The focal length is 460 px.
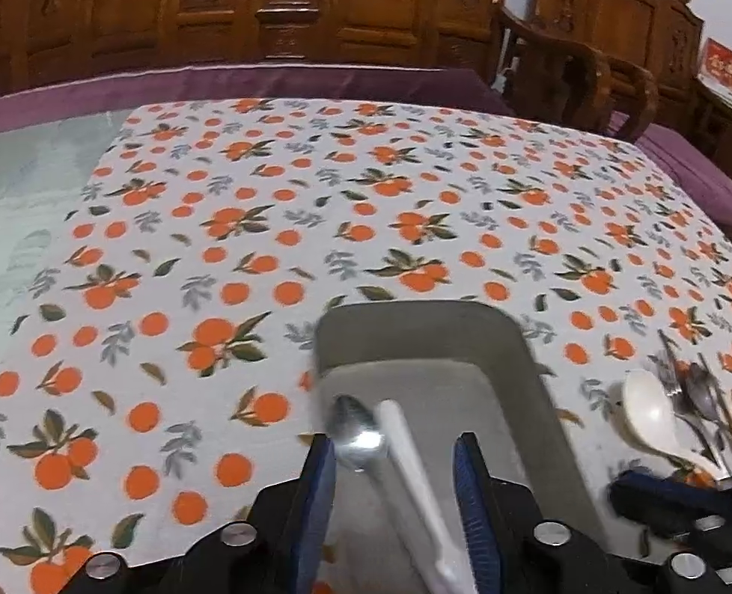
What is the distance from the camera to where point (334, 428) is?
0.783ft

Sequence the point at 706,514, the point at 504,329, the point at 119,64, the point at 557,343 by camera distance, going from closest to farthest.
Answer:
1. the point at 706,514
2. the point at 504,329
3. the point at 557,343
4. the point at 119,64

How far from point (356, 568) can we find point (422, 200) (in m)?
0.34

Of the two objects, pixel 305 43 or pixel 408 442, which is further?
pixel 305 43

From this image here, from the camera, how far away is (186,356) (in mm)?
282

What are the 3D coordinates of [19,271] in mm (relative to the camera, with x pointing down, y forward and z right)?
(-29, 323, -308)

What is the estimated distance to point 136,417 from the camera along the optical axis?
9.67 inches

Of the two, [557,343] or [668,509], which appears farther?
[557,343]

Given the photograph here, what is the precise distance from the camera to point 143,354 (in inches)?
10.98

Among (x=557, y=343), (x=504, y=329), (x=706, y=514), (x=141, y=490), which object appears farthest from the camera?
(x=557, y=343)

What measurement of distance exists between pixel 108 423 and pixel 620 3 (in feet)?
5.43

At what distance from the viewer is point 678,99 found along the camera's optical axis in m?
1.26

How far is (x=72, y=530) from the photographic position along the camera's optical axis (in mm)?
188

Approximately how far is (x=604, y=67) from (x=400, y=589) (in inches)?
34.87

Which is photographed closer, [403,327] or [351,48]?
[403,327]

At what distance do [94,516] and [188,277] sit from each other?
18.9 cm

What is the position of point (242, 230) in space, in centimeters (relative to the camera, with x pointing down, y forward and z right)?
(-5.7, 38.1, -10.5)

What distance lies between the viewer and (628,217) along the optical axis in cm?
50.0

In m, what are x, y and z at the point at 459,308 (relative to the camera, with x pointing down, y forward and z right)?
(0.007, 0.269, 0.055)

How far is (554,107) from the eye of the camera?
34.18 inches

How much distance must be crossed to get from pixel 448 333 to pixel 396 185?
0.23m

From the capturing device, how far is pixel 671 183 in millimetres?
629

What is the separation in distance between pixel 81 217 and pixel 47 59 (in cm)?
107.5
